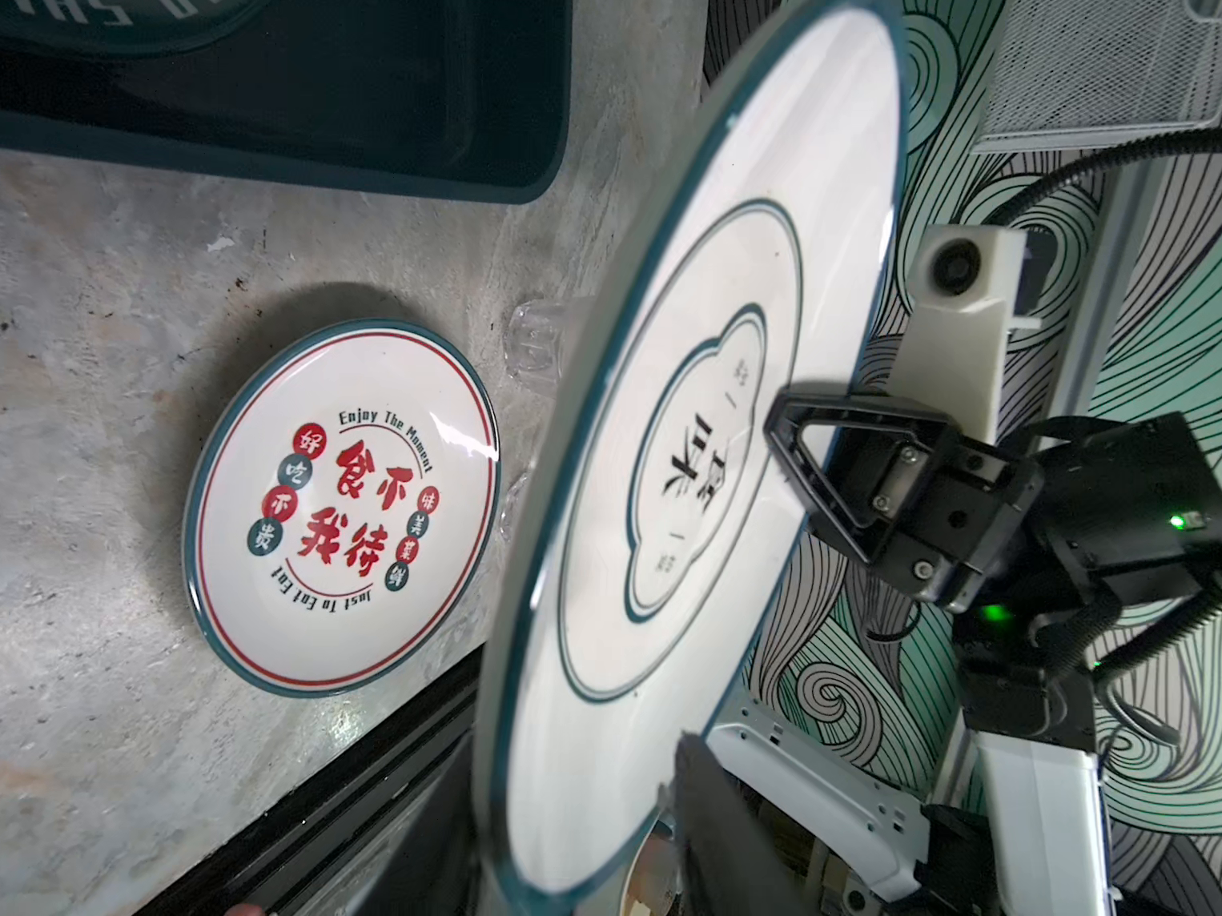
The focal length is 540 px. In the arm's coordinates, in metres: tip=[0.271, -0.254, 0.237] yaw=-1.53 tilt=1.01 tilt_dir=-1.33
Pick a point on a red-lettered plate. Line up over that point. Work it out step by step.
Red-lettered plate: pixel (340, 509)
Going straight down, the gripper lands at: (551, 747)
Gap right in the picture ≈ 0.104 m (as if seen from straight overhead; perspective puts the point's pixel left of the landing spot)
Gap up in the picture ≈ -0.042 m (as if seen from straight overhead; perspective puts the point's pixel above the landing spot)
Picture right, in the arm's axes = (cos(yaw), sin(yaw)) = (cos(-1.53), sin(-1.53)) = (0.041, -0.999)
Picture up, in the arm's axes = (-sin(yaw), cos(yaw)) = (0.999, 0.041)
Move = gap right * picture right + gap up * picture up = 0.104 * (0.041, -0.999) + (-0.042) * (0.999, 0.041) = (-0.038, -0.106) m
Goal = tip + move = (0.271, -0.254) + (-0.038, -0.106) = (0.233, -0.360) m
Length of the move = sqrt((-0.038)^2 + (-0.106)^2) = 0.113 m
Lined up to begin with (within 0.02 m)? 0.113 >= 0.02, so no
